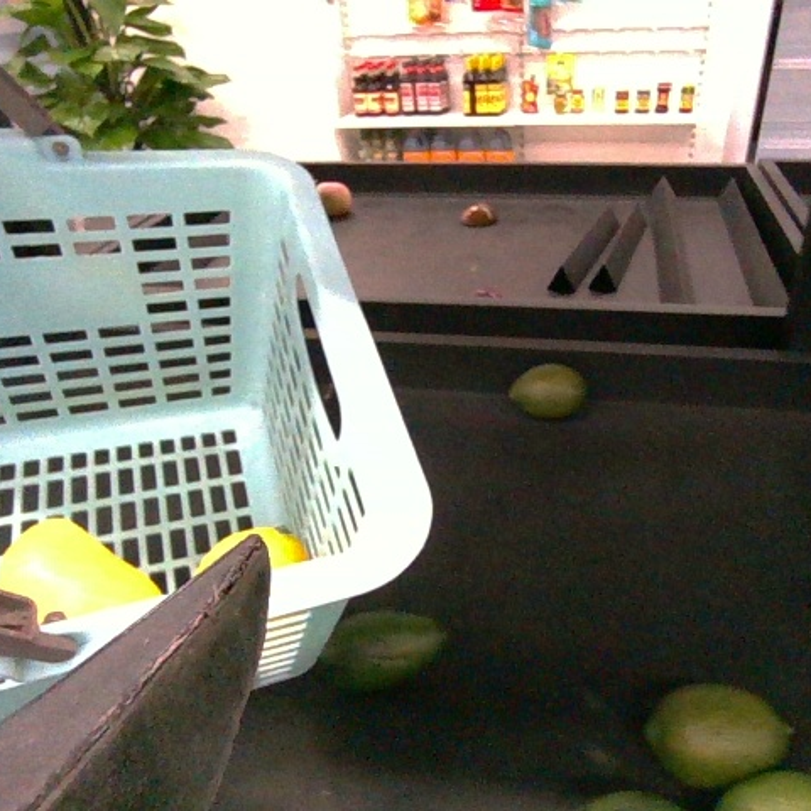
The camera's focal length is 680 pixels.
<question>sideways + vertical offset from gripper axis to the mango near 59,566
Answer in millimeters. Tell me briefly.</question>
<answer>It's 229 millimeters to the left and 170 millimeters down.</answer>
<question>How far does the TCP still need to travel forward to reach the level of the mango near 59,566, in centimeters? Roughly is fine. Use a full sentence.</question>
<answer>The forward distance from the fingertips along the gripper's axis to the mango near 59,566 is 18 centimeters.</answer>
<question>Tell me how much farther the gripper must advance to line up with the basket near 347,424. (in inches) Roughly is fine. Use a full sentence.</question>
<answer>Counting only the direction the gripper points, the basket near 347,424 is ahead of the jaw tips by 6 inches.</answer>
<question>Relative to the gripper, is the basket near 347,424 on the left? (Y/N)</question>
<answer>Y.</answer>
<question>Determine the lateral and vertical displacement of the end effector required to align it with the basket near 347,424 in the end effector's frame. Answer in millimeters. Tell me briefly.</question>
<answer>You'd move 67 millimeters to the left and 72 millimeters down.</answer>
